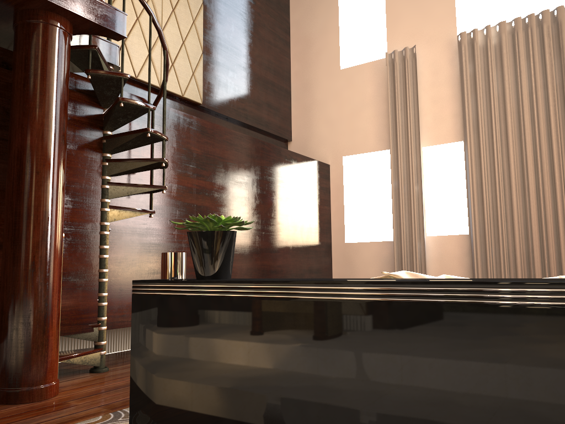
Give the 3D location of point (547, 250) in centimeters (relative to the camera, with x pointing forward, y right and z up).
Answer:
(495, 267, -39)

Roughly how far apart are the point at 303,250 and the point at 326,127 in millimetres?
1826

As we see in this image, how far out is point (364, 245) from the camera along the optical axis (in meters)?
6.13

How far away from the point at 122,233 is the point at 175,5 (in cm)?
274

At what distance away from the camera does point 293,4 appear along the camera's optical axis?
7093 millimetres

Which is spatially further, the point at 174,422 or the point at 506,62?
the point at 506,62

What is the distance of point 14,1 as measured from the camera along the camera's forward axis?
9.04 feet

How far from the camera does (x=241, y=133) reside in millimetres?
4947

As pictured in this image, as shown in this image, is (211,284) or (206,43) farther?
(206,43)

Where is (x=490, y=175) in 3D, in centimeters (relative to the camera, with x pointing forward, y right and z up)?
(534, 227, 39)

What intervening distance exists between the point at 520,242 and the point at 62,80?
4477mm

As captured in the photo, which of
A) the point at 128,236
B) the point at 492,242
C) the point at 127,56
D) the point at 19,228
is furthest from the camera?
the point at 492,242

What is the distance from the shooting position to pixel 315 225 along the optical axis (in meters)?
6.08

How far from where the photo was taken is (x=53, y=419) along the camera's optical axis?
232cm

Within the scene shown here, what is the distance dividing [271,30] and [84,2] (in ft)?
13.2

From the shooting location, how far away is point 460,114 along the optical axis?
562 centimetres

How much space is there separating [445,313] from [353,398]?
0.96ft

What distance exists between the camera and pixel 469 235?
5.40 meters

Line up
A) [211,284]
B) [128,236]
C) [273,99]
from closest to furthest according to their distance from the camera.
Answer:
[211,284] < [128,236] < [273,99]

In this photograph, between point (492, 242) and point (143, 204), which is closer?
point (143, 204)

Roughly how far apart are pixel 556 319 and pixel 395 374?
0.34 m

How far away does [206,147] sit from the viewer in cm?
449

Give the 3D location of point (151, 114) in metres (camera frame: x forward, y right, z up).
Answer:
(3.97, -1.06, 0.79)
